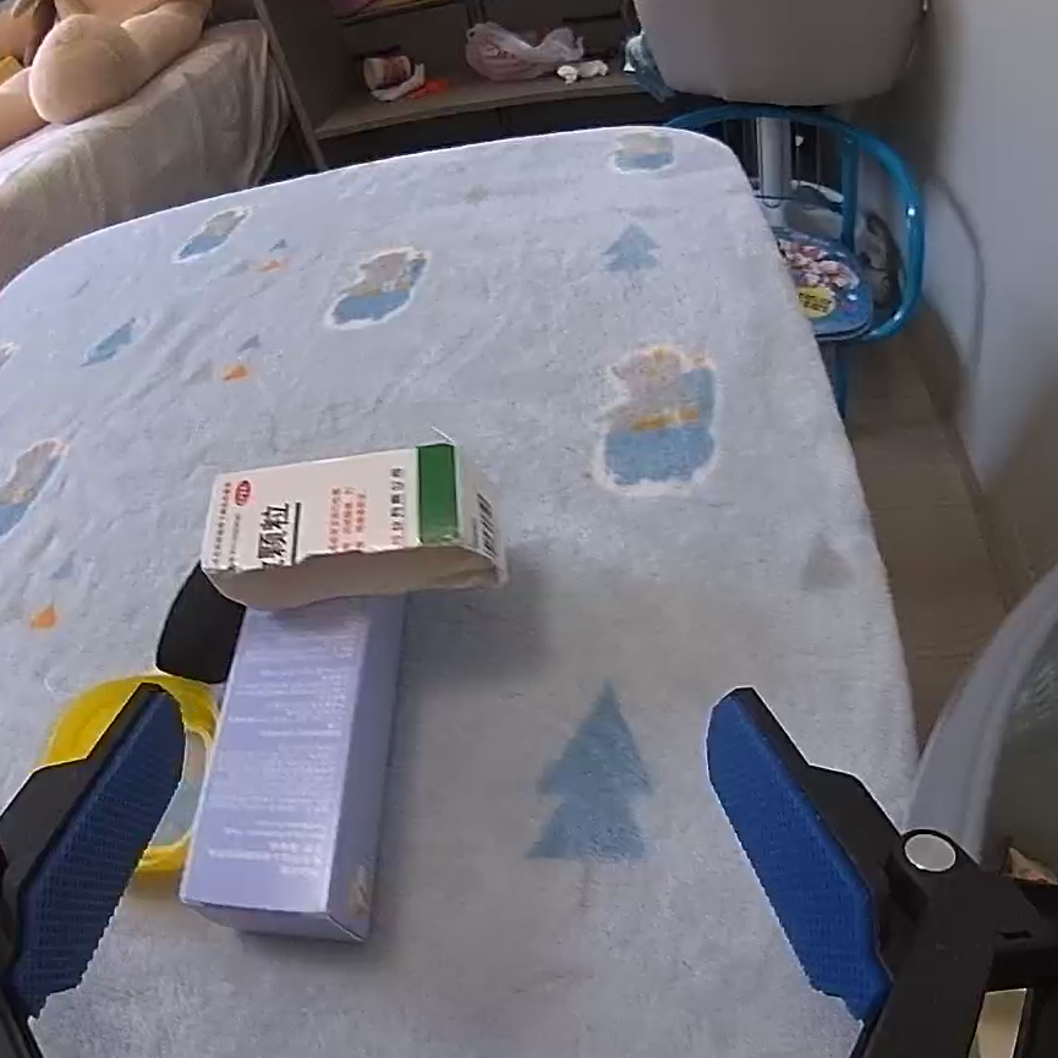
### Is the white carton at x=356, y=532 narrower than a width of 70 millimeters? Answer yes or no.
Yes.

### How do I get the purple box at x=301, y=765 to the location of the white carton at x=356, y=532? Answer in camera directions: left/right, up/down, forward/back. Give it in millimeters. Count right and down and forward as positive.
14, -62, 21

